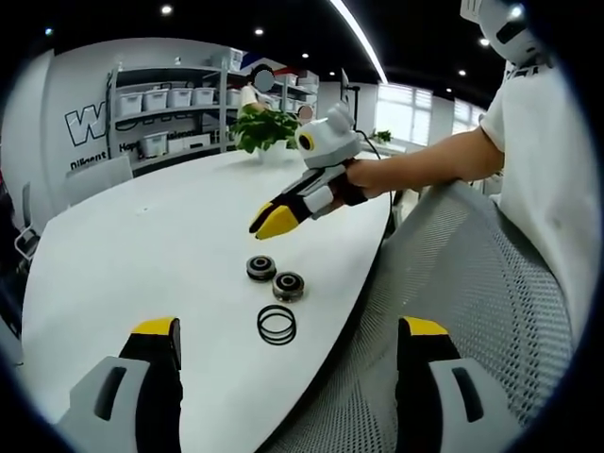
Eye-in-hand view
the surface at (465, 245) or the surface at (243, 74) nearer camera	surface at (465, 245)
depth gap the surface at (433, 124) vs the surface at (277, 186) (centimetres)	331
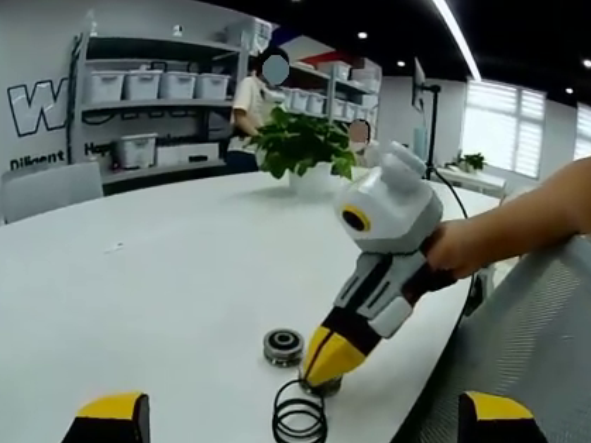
the surface at (323, 433) or the surface at (456, 51) nearer camera	surface at (323, 433)
depth gap the surface at (288, 353) vs the surface at (217, 392) (centimetres)	4
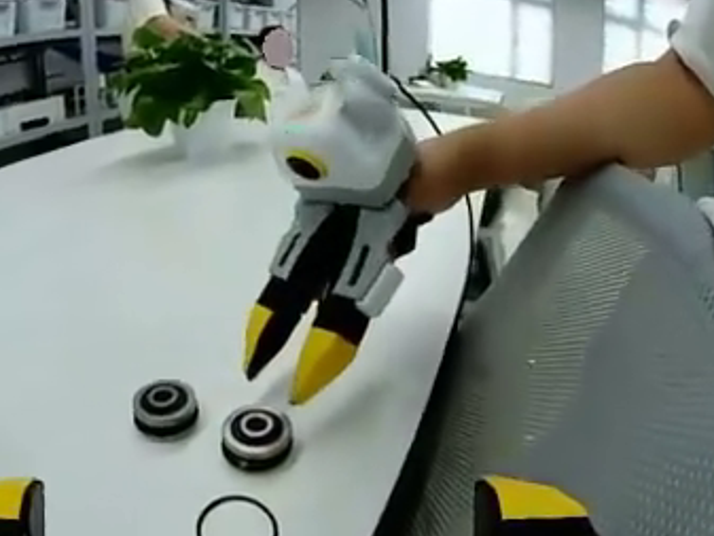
the surface at (490, 136) or the surface at (501, 505) nearer camera	surface at (501, 505)
depth gap the surface at (556, 83) vs the surface at (140, 291) (centimetres)	457
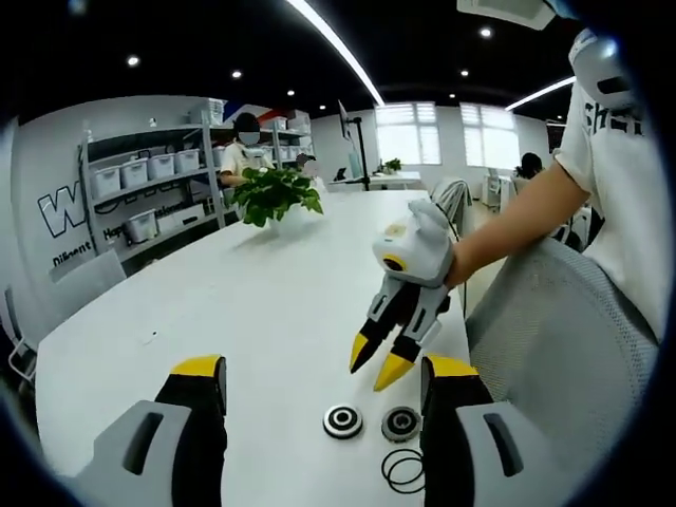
the surface at (390, 343) or the surface at (486, 172) nearer camera	surface at (390, 343)
depth gap the surface at (491, 125) vs the surface at (378, 287) (centimetres)	341
